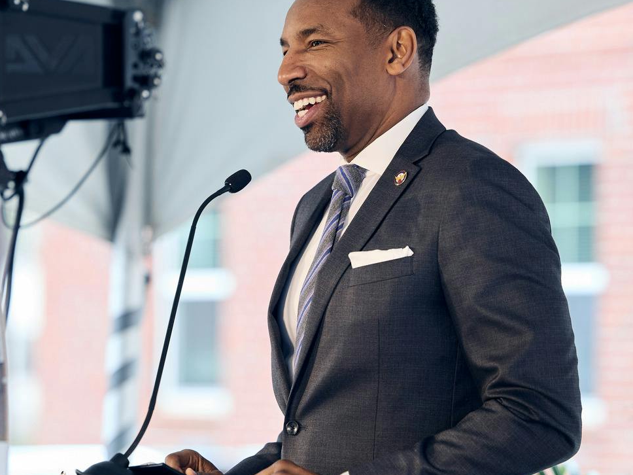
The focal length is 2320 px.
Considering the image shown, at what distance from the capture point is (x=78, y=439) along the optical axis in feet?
55.8

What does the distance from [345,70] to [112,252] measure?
424 cm

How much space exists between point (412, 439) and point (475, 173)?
374mm

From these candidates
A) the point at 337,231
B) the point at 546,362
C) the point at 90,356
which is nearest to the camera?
the point at 546,362

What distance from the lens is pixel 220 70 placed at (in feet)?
24.8

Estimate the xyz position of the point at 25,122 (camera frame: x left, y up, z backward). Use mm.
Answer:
(694, 276, -5546)

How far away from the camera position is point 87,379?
55.4 feet

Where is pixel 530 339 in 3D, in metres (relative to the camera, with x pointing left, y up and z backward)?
(-0.27, -0.13, -2.90)

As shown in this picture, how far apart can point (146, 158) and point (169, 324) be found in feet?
15.5

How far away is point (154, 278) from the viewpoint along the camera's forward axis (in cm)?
771

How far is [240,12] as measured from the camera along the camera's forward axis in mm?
7415

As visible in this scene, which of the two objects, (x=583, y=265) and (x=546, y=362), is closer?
(x=546, y=362)

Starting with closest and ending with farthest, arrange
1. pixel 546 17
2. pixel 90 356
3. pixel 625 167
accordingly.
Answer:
1. pixel 546 17
2. pixel 625 167
3. pixel 90 356

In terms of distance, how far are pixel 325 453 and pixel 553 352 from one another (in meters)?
0.46

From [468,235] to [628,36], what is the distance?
31.3 feet

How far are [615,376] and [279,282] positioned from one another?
891cm

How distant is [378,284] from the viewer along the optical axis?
3196 mm

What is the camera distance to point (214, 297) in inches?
620

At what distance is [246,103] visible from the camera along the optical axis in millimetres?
7526

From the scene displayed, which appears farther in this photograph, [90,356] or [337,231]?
[90,356]

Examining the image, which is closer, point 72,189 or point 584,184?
point 72,189

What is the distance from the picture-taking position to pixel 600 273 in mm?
12565

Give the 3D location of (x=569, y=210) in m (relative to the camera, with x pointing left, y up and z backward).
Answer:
(-1.43, 0.15, -13.15)
